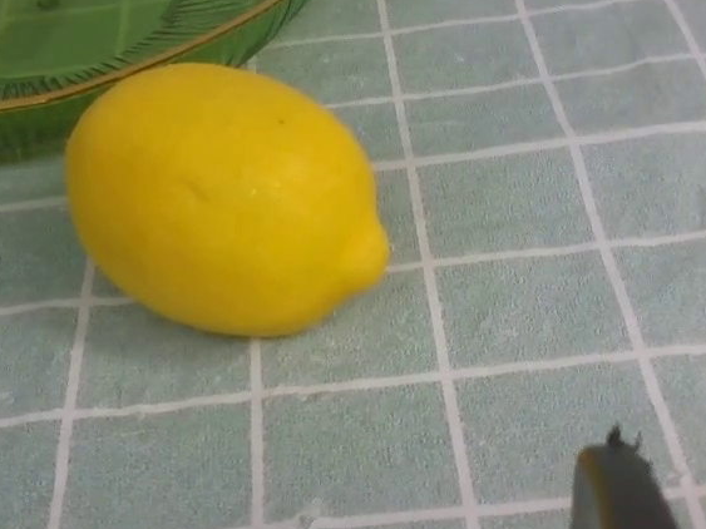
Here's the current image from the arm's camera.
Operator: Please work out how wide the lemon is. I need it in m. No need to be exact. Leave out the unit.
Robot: 0.08
